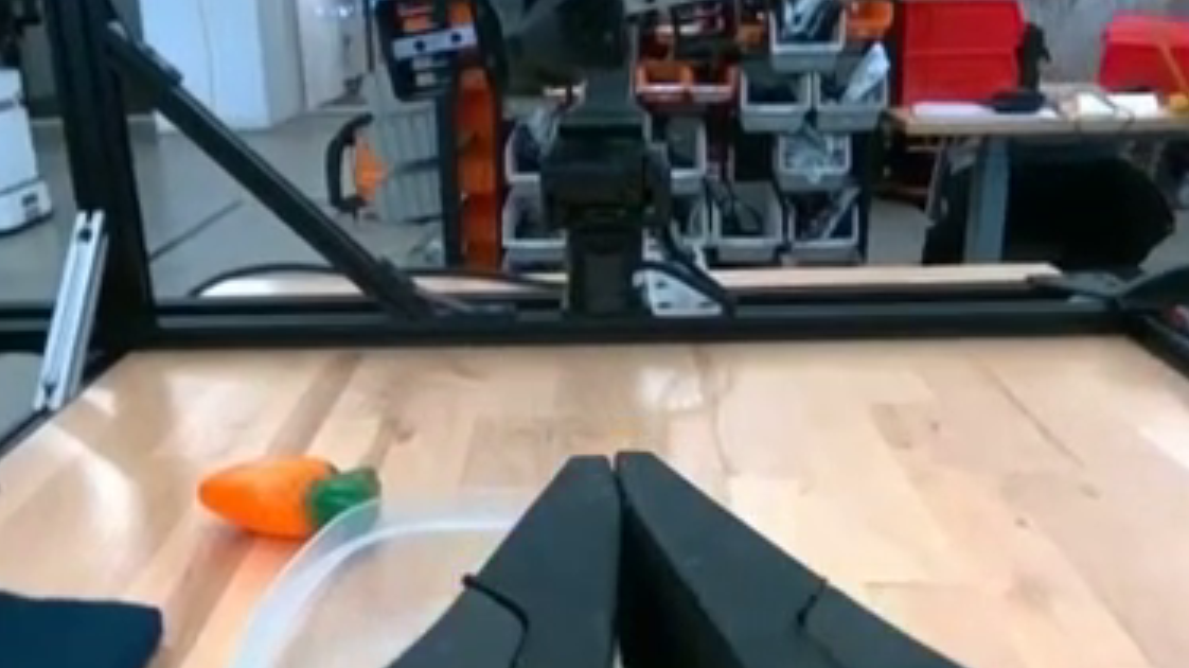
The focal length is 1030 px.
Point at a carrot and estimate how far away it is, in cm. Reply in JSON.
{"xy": [281, 494], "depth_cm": 50.9}
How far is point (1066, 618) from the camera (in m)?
0.43
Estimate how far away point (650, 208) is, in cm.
75.6
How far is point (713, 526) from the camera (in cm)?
8.4
